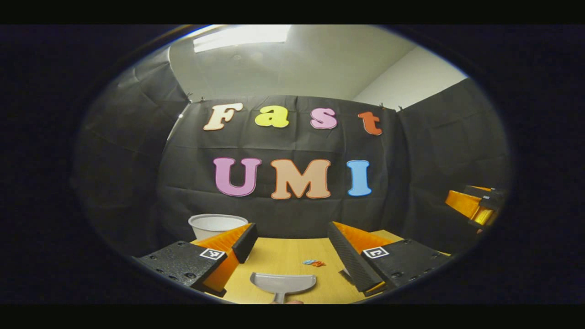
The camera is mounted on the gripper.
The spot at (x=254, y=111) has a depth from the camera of 835 millimeters.
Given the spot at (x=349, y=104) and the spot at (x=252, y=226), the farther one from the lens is the spot at (x=349, y=104).
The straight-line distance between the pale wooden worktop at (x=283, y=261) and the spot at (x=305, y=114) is 883 millimeters.
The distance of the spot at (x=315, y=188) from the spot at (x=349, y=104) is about 704 millimeters.
